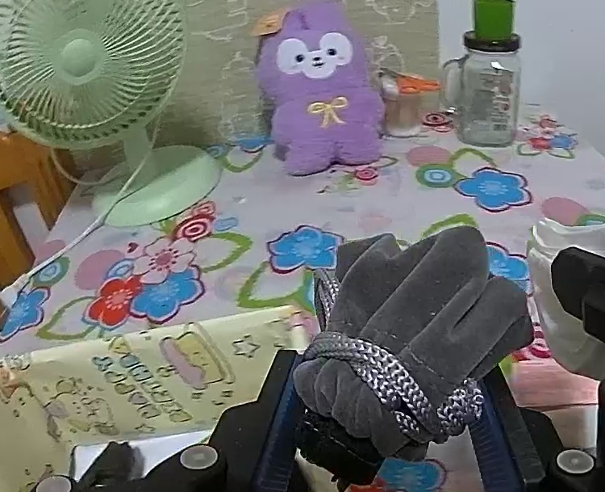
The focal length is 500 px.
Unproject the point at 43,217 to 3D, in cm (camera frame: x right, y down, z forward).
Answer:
(-40.4, -4.1, 69.3)

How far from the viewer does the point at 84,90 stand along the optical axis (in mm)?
421

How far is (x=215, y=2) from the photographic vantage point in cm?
59.5

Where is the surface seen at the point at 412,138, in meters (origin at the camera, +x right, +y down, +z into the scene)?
(0.143, -0.142, 0.632)

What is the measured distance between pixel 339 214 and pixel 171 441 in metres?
0.293

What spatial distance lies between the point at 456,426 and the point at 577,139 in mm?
623

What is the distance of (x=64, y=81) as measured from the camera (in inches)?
16.01

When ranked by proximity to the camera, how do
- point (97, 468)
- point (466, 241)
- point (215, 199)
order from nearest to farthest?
point (466, 241) < point (97, 468) < point (215, 199)

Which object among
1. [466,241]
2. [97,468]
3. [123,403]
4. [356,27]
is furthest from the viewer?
[356,27]

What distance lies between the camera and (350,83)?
564 mm

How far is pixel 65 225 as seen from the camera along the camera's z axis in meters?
0.579

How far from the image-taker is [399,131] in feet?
2.104

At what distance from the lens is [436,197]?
512mm

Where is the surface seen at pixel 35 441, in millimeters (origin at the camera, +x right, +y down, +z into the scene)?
(-172, 120, 263)

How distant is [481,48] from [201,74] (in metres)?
0.373

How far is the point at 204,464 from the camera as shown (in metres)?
0.080

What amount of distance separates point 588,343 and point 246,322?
7.39 inches

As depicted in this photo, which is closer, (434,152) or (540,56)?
(434,152)

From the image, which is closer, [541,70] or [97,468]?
[97,468]

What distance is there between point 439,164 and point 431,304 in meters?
0.495

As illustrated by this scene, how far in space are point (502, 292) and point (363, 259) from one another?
35 millimetres

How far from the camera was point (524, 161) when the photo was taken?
55.1cm

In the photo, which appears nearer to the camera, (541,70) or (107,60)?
(107,60)
